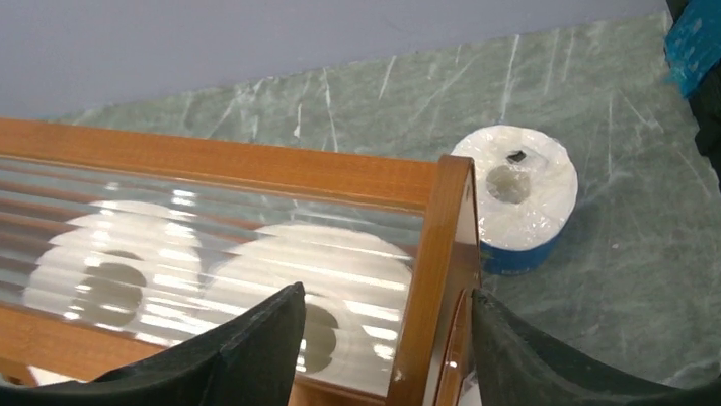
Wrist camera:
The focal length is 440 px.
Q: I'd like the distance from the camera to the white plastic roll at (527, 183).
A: 0.351m
